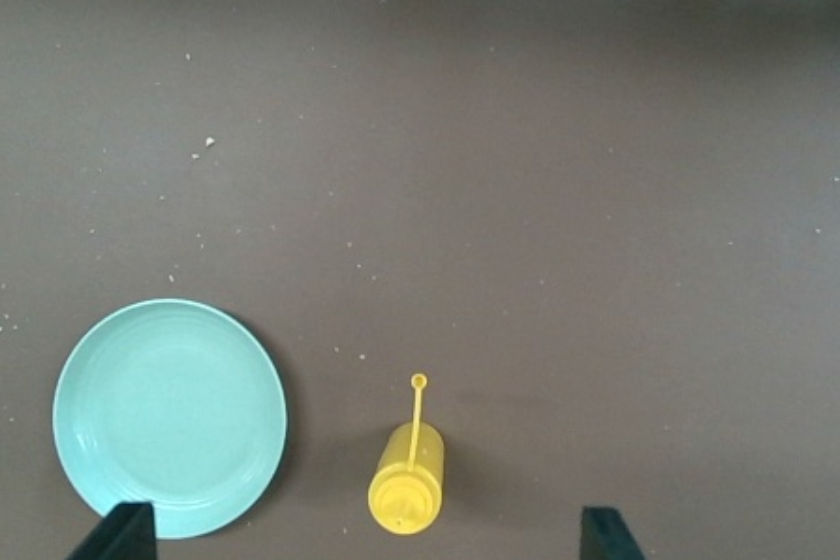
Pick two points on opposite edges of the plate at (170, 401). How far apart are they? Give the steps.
Actual size ≈ 19.7 cm
Edges: (61, 374), (278, 458)
Size in the image = √((278 − 61)² + (458 − 374)²) = 233 px
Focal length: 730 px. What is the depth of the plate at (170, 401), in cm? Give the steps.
Depth = focal length × actual size ÷ size in the image = 730 × 19.7 ÷ 233 = 61.7 cm
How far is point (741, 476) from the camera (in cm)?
60.0
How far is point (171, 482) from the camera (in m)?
0.617
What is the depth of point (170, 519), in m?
0.607
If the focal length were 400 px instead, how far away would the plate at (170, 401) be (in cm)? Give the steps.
Depth = focal length × actual size ÷ size in the image = 400 × 19.7 ÷ 233 = 33.8 cm
